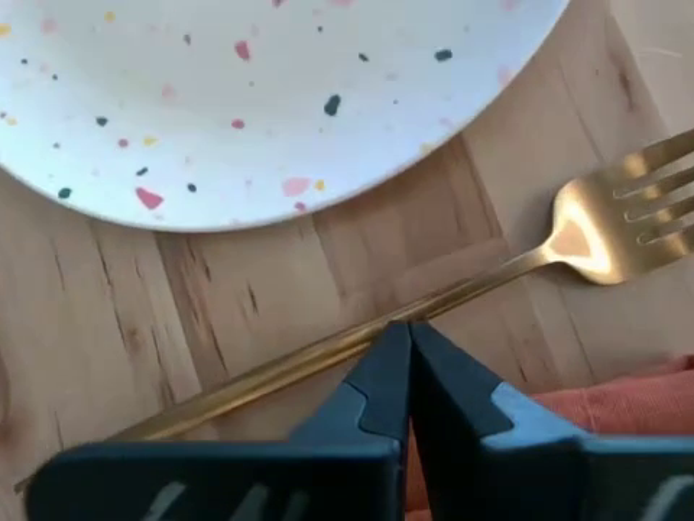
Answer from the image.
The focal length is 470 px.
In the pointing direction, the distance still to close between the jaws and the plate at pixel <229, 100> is 1.6 inches.
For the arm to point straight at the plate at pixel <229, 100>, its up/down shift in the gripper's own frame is 2.0 inches up.
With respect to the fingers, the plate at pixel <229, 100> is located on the left.
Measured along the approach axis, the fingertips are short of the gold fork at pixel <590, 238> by 0.5 inches.
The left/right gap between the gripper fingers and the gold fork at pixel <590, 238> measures 1.7 inches right.
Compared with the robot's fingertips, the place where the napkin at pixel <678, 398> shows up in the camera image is lower.
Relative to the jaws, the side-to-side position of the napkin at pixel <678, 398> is 2.2 inches right.
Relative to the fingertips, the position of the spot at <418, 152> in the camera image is higher.
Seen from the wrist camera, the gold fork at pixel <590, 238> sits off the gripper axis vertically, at 0.8 inches up.
